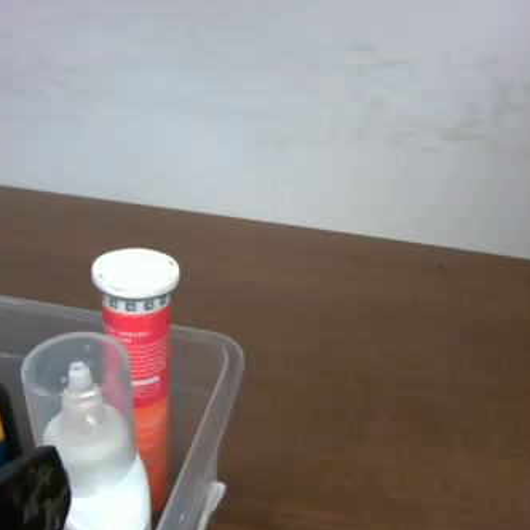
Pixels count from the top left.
Query: Is the round white lid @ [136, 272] too wide relative to a 1.6 centimetres gripper opening?
[a] No [b] Yes
Result: [b]
Query: Without touching the camera, which way should the round white lid be moved sideways so that it's centred horizontally in the frame?
[a] right [b] left
Result: [a]
